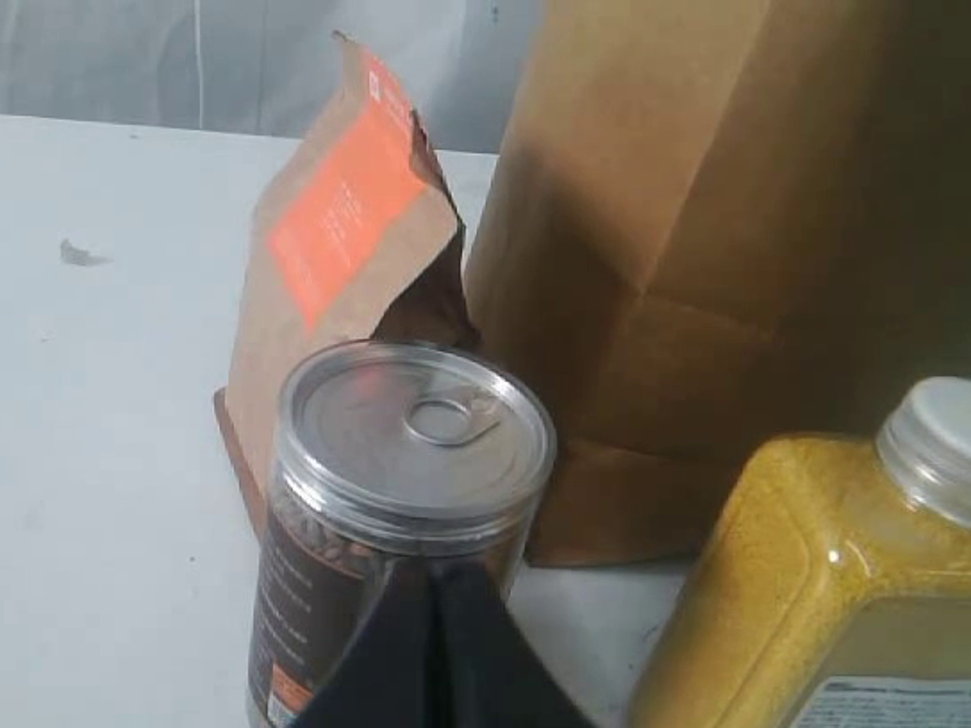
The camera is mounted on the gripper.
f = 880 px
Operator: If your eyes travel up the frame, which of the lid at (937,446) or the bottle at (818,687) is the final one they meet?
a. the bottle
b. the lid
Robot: b.
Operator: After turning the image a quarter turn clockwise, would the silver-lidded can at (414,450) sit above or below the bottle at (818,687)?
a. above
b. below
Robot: a.
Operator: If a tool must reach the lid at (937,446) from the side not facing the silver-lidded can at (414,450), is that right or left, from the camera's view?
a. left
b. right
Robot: b.
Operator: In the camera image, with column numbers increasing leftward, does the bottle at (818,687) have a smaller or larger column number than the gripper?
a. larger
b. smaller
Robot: b.
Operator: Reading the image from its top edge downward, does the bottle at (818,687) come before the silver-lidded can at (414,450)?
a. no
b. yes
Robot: a.
